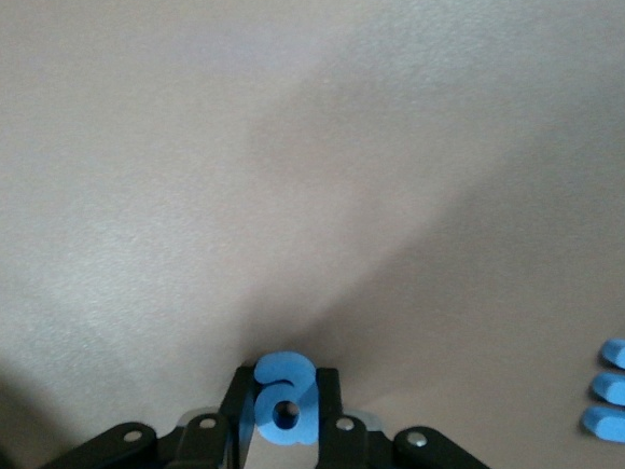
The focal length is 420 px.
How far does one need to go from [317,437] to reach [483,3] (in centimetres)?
15.7

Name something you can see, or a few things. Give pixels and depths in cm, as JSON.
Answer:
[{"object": "blue rounded a-like lowercase letter", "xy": [285, 400], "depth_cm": 14.7}]

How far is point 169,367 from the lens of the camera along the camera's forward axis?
0.509 feet

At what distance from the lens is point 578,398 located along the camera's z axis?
154 mm

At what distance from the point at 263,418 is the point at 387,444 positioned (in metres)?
0.05

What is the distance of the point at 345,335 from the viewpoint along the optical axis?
15.3cm

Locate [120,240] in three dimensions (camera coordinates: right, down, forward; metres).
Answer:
(-0.069, 0.002, 0.150)

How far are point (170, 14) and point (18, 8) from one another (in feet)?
0.17

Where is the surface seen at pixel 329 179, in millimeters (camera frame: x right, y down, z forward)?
(6, -19, 146)

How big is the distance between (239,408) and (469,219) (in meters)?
0.10

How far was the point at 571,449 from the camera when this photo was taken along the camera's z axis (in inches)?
6.17

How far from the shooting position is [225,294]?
5.97 inches

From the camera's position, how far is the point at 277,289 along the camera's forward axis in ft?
0.50

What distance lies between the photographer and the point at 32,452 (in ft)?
0.52

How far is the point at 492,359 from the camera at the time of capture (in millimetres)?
153
